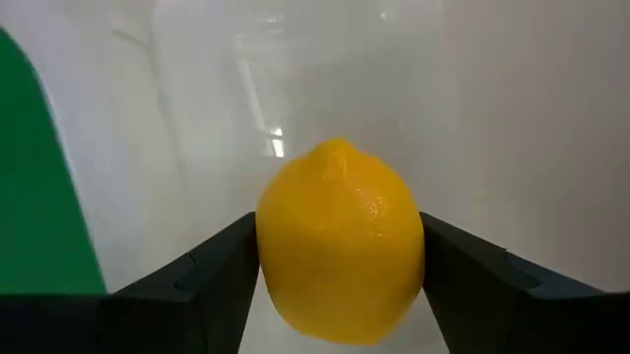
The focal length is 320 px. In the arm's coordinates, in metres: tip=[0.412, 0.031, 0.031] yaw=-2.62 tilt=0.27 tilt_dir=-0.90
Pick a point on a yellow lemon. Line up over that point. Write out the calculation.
Yellow lemon: at (339, 245)
Going straight down, the gripper lands at: (345, 232)
Error right in the image ≈ -0.004 m
Error up in the image ≈ 0.006 m, after correcting for the viewing angle (in raw pixels, the point is below the landing spot)
Image right, in the arm's axes = (cos(yaw), sin(yaw)) = (cos(-2.62), sin(-2.62)) = (-0.867, -0.498)
Image up, in the arm's axes = (-sin(yaw), cos(yaw)) = (0.498, -0.867)
Move = error right × image right + error up × image up = -0.004 × (-0.867, -0.498) + 0.006 × (0.498, -0.867) = (0.006, -0.003) m
Target = tip + move = (0.412, 0.031) + (0.006, -0.003) = (0.418, 0.028) m
Length of the move = √(0.006² + (-0.003)²) = 0.007 m
Already lined up (within 0.02 m)? 0.007 < 0.02, so yes
